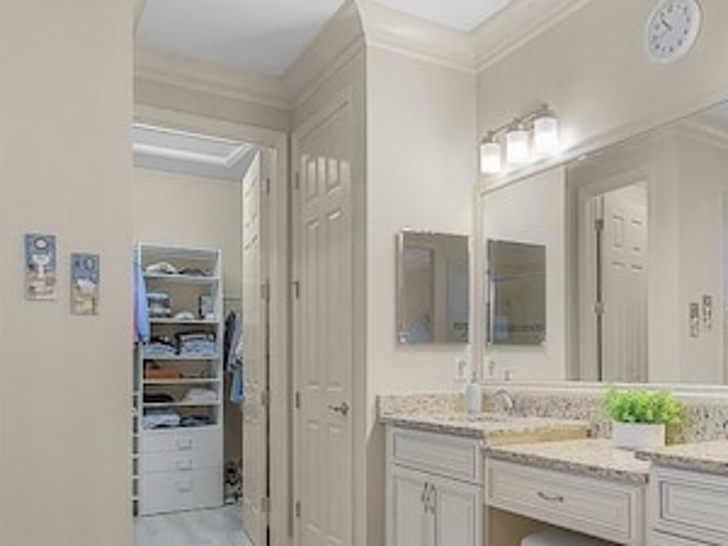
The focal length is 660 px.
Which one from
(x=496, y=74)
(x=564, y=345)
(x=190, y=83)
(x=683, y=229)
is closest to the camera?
(x=683, y=229)

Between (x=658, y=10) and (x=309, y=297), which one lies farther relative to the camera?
(x=309, y=297)

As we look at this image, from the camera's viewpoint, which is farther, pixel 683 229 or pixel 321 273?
pixel 321 273

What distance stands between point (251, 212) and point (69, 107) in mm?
1909

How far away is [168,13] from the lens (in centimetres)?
337

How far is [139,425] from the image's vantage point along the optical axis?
496 cm

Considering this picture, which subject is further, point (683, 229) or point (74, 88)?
point (74, 88)

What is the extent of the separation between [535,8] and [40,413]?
2.55 meters

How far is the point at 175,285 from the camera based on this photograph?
18.6 feet

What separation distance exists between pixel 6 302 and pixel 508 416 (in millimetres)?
1978

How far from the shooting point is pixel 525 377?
2.91 metres

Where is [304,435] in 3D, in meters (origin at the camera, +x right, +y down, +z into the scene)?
(-0.31, 0.91, 3.68)

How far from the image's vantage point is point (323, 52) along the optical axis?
3.52 m

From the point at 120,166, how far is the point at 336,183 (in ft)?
3.42

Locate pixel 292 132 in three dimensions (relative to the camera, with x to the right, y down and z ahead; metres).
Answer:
(-0.37, -0.78, 4.04)

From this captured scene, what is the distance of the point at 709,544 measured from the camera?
1.38m

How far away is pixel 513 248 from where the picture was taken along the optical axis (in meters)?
3.04

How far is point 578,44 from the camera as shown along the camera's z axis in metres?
2.76

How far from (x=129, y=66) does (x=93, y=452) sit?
57.7 inches

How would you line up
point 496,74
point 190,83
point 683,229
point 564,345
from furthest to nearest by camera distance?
1. point 190,83
2. point 496,74
3. point 564,345
4. point 683,229

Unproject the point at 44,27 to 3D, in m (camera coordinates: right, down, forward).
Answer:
(-1.10, -0.85, 2.72)

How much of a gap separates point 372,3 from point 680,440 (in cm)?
228

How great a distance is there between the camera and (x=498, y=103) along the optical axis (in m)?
3.24
